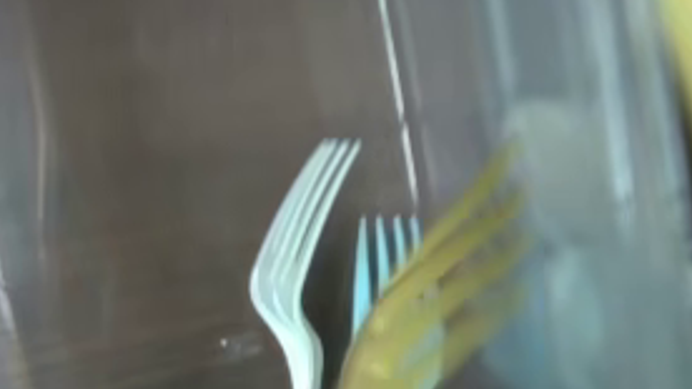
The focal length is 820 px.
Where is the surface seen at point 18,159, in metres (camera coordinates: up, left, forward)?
(0.008, 0.083, 0.211)

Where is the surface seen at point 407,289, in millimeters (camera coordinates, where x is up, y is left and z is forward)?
(-27, -17, 226)

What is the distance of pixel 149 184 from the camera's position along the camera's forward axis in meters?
0.217

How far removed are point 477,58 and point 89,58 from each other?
0.344ft

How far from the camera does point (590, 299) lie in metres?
0.231

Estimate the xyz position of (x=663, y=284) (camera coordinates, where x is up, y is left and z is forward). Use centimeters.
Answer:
(-2.7, -9.5, 23.8)

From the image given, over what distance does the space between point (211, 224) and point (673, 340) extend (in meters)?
0.140

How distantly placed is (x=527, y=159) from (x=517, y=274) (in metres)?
0.033

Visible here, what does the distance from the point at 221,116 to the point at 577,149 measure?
101mm

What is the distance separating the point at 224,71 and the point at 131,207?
1.70 inches

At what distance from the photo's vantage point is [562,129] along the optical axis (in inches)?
9.26

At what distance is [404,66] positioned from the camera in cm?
23.0

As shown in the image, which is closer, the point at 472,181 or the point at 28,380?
the point at 28,380

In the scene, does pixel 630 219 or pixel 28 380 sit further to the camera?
pixel 630 219

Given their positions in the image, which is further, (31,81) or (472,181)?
(472,181)

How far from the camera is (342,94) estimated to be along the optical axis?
0.227 metres

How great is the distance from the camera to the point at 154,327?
0.714ft

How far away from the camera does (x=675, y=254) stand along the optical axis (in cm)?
24.2

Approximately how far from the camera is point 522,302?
0.230m

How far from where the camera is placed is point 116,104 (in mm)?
216

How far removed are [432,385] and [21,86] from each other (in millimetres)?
134
